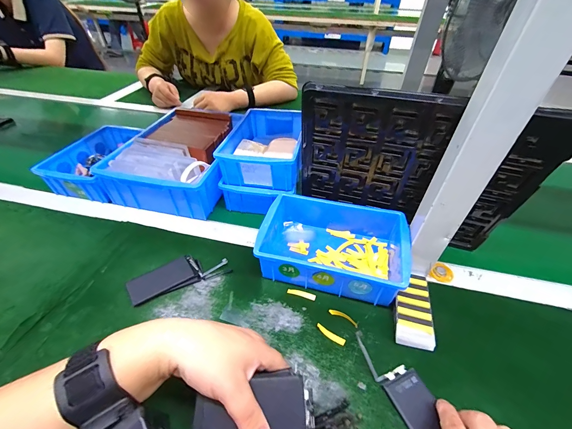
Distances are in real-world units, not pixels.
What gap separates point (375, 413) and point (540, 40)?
35.4 centimetres

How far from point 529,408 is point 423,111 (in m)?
0.339

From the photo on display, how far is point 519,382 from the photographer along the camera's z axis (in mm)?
300

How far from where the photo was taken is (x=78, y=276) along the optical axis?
1.282 feet

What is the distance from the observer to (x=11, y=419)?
183 millimetres

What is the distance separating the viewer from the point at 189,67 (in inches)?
38.35

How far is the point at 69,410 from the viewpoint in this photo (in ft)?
0.610

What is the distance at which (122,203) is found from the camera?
507 millimetres

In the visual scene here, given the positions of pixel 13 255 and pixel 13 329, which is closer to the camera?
pixel 13 329

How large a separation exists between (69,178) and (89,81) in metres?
0.732

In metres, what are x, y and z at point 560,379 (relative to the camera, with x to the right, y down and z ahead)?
(0.307, 0.184, 0.300)

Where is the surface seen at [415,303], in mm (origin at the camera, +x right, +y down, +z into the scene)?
(165, 114, 343)

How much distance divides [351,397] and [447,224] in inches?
8.78

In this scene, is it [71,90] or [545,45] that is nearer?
[545,45]

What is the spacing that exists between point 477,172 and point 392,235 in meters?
0.171

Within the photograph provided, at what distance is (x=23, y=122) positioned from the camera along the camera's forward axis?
0.827 metres

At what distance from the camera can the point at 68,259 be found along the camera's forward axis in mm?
416

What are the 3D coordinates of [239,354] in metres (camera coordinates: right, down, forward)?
(-0.039, 0.119, 0.228)

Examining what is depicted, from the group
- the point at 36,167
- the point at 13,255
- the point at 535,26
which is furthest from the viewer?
the point at 36,167

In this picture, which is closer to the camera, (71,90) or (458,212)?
(458,212)

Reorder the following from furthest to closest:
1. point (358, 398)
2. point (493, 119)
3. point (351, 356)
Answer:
point (351, 356), point (358, 398), point (493, 119)

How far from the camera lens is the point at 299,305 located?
36.4 centimetres

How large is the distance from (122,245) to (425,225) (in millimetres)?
453
